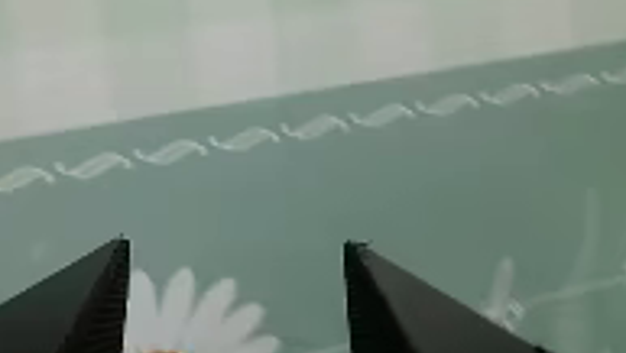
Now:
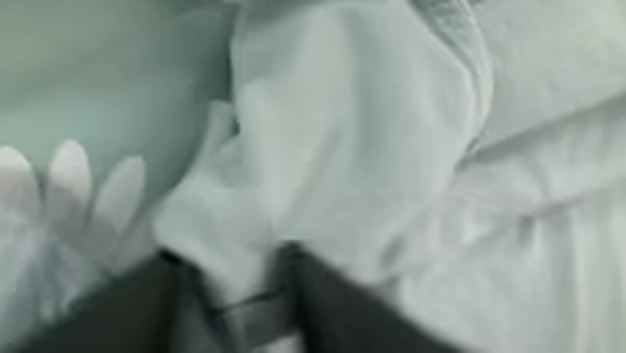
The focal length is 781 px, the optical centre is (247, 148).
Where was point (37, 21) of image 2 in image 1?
[101, 206]
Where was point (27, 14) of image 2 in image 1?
[93, 204]
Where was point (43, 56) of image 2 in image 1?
[111, 227]
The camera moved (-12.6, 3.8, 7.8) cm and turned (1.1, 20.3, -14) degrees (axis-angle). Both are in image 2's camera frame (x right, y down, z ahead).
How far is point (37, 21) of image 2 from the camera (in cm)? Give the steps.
In image 1: (101, 206)
Lens distortion: small
With the camera's turn undone = (101, 206) rotated by (-1.1, -20.3, 14) degrees = (-232, 151)
Disparity in x = -232 - 37 = -269 px
Pixels from centre = -232 - 247 = -479 px
Depth = (focal length · move right - pixels from centre · move ahead) / disparity = (781 · (-12.6) - (-479) · 7.8) / (-269) = (-9840.6 - (-3736.2)) / (-269) = -6104.4 / (-269) = 22.7 cm
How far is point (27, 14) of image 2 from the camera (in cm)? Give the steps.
In image 1: (93, 204)
Lens distortion: small
With the camera's turn undone = (93, 204) rotated by (-1.1, -20.3, 14) degrees = (-241, 146)
Disparity in x = -241 - 27 = -268 px
Pixels from centre = -241 - 247 = -488 px
Depth = (focal length · move right - pixels from centre · move ahead) / disparity = (781 · (-12.6) - (-488) · 7.8) / (-268) = (-9840.6 - (-3806.4)) / (-268) = -6034.2 / (-268) = 22.5 cm
